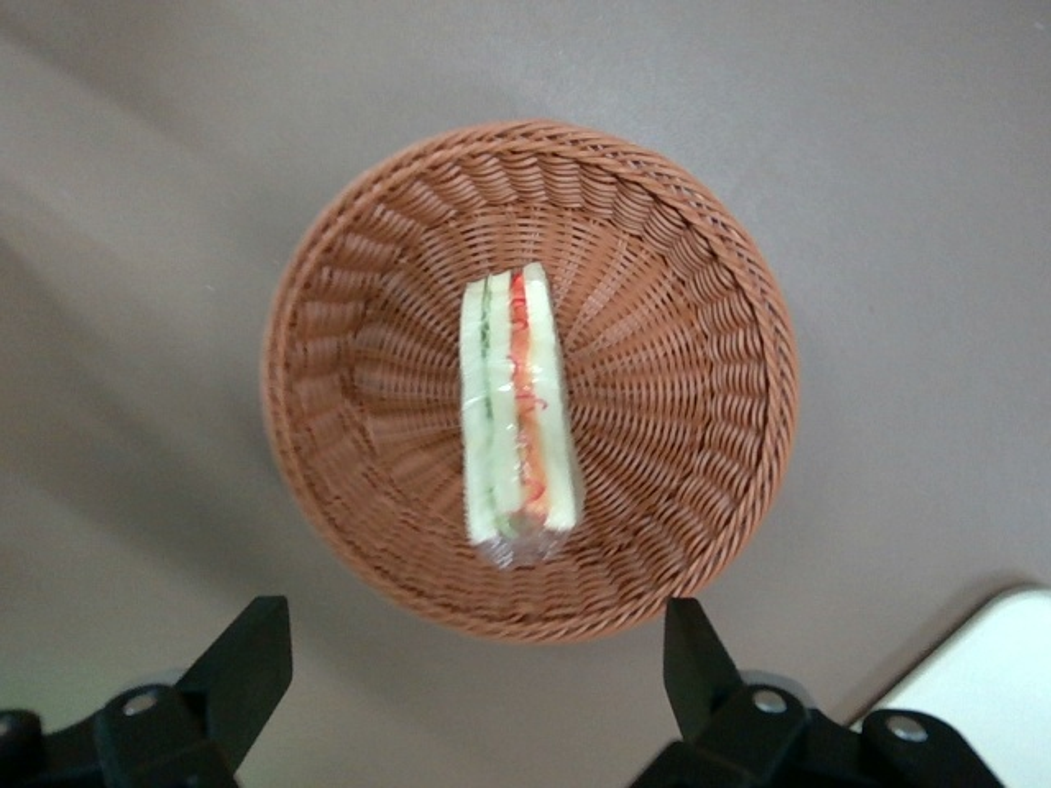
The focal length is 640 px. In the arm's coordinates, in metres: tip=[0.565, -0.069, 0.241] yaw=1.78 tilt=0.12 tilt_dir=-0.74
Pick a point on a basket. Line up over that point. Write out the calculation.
Basket: at (690, 329)
Spot straight below the gripper: (530, 446)
Gap right in the picture ≈ 0.085 m
Gap up in the picture ≈ 0.043 m
Picture right, in the arm's axes = (cos(yaw), sin(yaw)) = (cos(1.78), sin(1.78)) = (-0.208, 0.978)
Picture up, in the arm's axes = (-sin(yaw), cos(yaw)) = (-0.978, -0.208)
Move = gap right × picture right + gap up × picture up = 0.085 × (-0.208, 0.978) + 0.043 × (-0.978, -0.208) = (-0.060, 0.074) m
Goal = tip + move = (0.565, -0.069) + (-0.060, 0.074) = (0.505, 0.005) m
Length of the move = √((-0.060)² + 0.074²) = 0.095 m
Already lined up (within 0.02 m)? 0.095 ≥ 0.02, so no
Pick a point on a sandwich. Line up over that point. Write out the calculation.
Sandwich: at (521, 412)
Spot straight below the gripper: (530, 446)
Gap right in the picture ≈ -0.005 m
Gap up in the picture ≈ 0.013 m
Picture right, in the arm's axes = (cos(yaw), sin(yaw)) = (cos(1.78), sin(1.78)) = (-0.208, 0.978)
Picture up, in the arm's axes = (-sin(yaw), cos(yaw)) = (-0.978, -0.208)
Move = gap right × picture right + gap up × picture up = -0.005 × (-0.208, 0.978) + 0.013 × (-0.978, -0.208) = (-0.012, -0.008) m
Goal = tip + move = (0.565, -0.069) + (-0.012, -0.008) = (0.553, -0.077) m
Length of the move = √((-0.012)² + (-0.008)²) = 0.014 m
Already lined up (within 0.02 m)? 0.014 < 0.02, so yes
